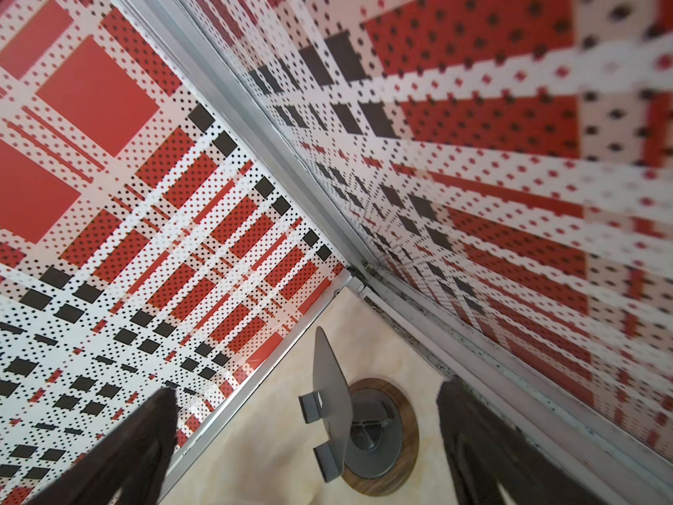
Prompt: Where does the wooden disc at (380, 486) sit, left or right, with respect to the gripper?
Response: right

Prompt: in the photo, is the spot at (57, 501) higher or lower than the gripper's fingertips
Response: lower

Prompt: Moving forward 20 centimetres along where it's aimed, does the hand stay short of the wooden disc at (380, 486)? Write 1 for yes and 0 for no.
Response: 0

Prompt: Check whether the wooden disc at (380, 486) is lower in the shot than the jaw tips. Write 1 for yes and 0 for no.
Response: 1

